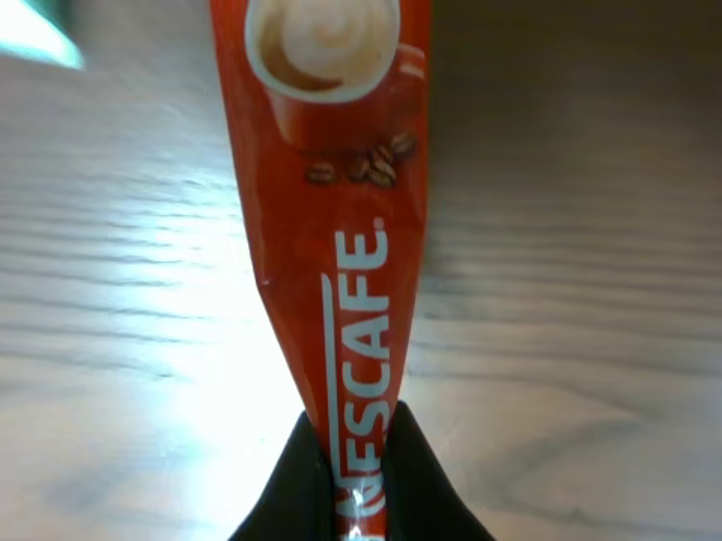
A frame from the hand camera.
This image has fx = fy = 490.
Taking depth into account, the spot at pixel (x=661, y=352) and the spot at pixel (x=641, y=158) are 5.9 centimeters apart.
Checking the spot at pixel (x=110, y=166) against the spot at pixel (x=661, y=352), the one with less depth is the spot at pixel (x=110, y=166).
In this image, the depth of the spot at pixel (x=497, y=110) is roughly 10.8 centimeters.
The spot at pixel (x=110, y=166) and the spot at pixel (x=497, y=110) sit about 8.8 centimeters from each other.
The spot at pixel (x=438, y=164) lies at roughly 11.3 centimeters from the camera.
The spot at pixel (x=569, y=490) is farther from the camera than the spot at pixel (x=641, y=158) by 4.9 centimeters.
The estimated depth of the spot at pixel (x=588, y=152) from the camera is 11.3 centimeters.
